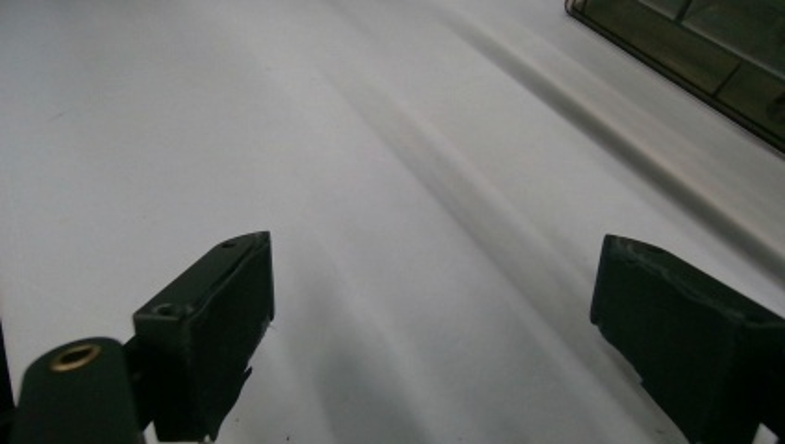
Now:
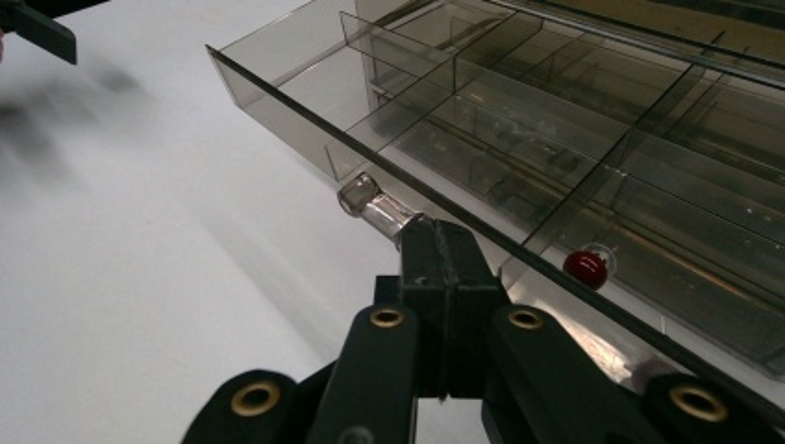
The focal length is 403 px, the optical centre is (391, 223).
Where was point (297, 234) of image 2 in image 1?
[470, 119]
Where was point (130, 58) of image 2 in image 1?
out of view
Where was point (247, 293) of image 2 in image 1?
[407, 182]
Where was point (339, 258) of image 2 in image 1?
[534, 159]
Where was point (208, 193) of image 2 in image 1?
[343, 50]
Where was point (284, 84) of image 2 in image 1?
out of view
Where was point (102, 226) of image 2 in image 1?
[205, 68]
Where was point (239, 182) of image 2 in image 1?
[384, 43]
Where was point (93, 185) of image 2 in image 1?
[190, 19]
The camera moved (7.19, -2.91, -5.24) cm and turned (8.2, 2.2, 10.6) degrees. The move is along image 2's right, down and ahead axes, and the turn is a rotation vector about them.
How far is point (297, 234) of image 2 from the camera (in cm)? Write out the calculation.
In image 1: (470, 119)
Lens distortion: small
Corrected for the turn = (470, 119) rotated by (-8.2, -2.2, -10.6) degrees = (438, 168)
Parallax in x = 438 − 297 = 141 px
Pixels from centre = 438 − 391 = 47 px
Depth = (focal length × move right − pixels from centre × move ahead) / parallax = (403 × 7.19 − 47 × (-5.24)) / 141 = (2897.57 − (-246.28)) / 141 = 3143.85 / 141 = 22.3 cm
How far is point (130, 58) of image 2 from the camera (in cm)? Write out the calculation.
In image 1: out of view, so can't triangulate
Depth by eye ≈ 37.7 cm
